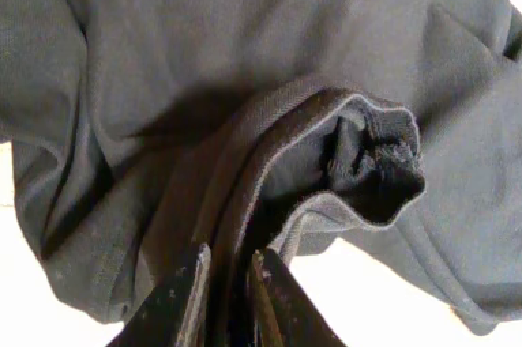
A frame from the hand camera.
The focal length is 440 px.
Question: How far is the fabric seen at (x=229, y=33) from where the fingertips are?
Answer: It measures 12.4 cm.

